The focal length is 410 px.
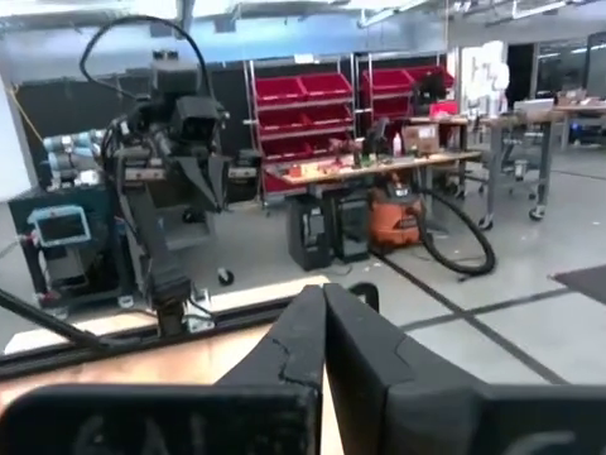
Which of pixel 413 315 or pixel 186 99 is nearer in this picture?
pixel 186 99

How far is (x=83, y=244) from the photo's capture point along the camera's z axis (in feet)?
8.654

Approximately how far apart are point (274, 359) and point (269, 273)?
3.163 meters

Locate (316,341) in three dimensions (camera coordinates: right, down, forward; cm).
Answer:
(0.2, 2.0, 7.1)

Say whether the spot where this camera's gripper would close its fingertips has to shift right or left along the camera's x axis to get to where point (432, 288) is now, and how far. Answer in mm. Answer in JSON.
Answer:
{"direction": "right", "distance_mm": 854}

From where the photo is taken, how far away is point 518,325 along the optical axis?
2.278 m

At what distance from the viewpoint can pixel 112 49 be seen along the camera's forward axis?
14.358 ft

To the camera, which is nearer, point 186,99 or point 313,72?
point 186,99

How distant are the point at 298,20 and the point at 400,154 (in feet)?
7.957

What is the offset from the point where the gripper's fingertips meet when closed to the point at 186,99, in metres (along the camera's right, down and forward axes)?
(-0.142, -0.171, 0.365)

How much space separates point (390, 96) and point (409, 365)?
4.902 m

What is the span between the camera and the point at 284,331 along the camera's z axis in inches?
2.96

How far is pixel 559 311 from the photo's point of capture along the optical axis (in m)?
2.388

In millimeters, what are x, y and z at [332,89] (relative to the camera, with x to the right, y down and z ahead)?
(321, -1537, 4573)

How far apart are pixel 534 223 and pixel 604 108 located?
8.554 feet

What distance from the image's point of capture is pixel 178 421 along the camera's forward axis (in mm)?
34

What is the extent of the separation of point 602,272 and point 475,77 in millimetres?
1744

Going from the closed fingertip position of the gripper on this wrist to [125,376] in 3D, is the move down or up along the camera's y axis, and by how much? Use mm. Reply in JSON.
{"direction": "down", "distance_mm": 249}

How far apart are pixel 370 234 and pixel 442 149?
109.5cm

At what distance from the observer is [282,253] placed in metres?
3.603

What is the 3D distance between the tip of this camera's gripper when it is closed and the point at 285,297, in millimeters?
839

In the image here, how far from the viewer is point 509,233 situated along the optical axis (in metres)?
3.619

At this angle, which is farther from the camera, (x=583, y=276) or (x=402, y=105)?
(x=402, y=105)

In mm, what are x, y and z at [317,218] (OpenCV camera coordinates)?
(106, -72, 3169)

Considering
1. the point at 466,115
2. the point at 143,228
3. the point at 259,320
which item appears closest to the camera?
the point at 143,228

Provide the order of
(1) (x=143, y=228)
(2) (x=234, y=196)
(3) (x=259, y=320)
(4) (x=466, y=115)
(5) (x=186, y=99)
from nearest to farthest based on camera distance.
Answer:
(5) (x=186, y=99), (2) (x=234, y=196), (1) (x=143, y=228), (3) (x=259, y=320), (4) (x=466, y=115)

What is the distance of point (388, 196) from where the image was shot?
3.392 meters
